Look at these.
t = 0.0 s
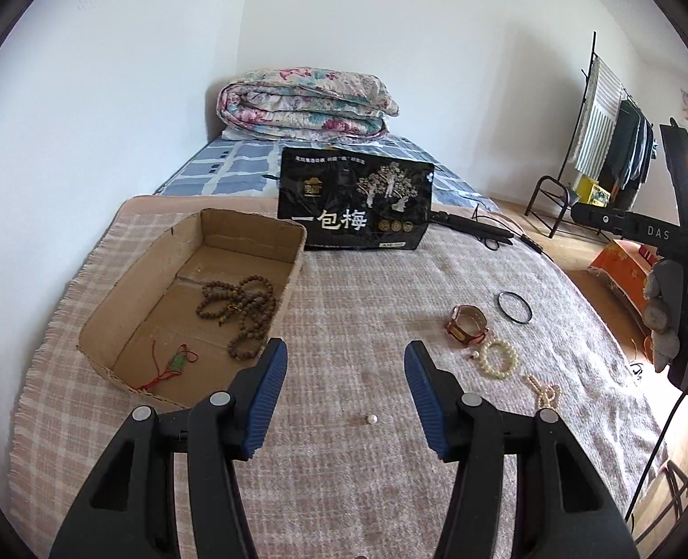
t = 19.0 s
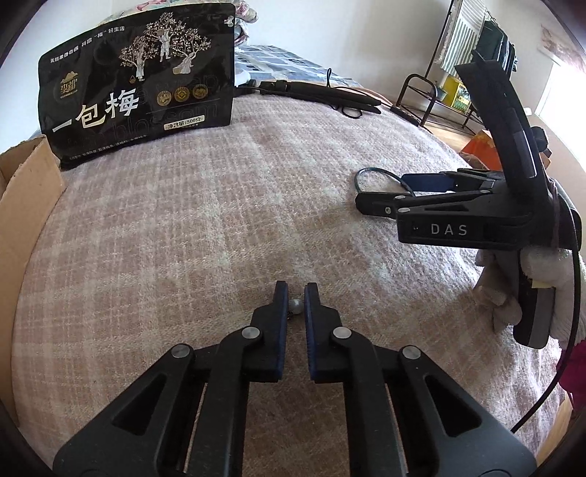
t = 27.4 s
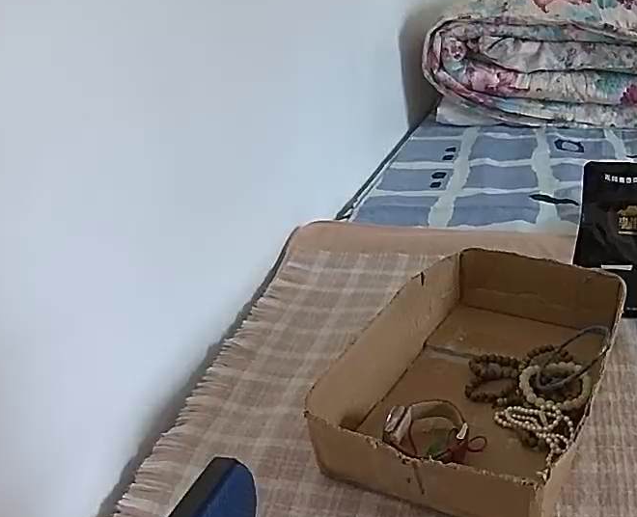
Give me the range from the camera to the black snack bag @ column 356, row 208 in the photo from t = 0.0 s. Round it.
40 centimeters
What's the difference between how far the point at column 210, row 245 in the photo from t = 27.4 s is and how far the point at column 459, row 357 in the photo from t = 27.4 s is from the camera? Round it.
9 centimeters
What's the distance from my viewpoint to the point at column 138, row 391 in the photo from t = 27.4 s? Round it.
47 centimeters
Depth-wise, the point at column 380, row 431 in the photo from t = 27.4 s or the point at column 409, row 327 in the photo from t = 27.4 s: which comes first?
the point at column 380, row 431 in the photo from t = 27.4 s
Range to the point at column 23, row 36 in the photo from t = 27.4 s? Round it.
34 centimeters
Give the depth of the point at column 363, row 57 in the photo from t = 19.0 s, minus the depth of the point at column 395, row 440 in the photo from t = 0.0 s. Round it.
112 centimeters
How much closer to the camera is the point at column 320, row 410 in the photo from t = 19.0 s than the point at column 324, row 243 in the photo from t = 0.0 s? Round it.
33 centimeters
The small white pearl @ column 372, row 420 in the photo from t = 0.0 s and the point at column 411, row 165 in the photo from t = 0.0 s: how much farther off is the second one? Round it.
15 centimeters
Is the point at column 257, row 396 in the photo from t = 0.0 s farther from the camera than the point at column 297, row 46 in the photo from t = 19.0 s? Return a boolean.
false
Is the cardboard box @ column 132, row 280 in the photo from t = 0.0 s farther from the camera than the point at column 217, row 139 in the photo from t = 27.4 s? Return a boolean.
false
